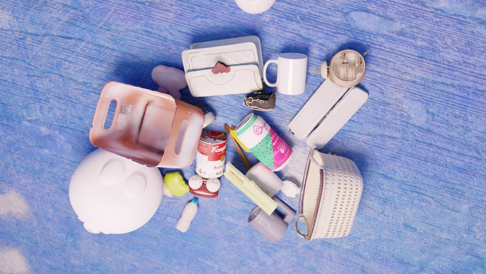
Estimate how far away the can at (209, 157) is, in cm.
103.5
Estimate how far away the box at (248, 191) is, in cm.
102.1
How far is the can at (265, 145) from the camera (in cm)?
98.4
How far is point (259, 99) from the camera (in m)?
0.891
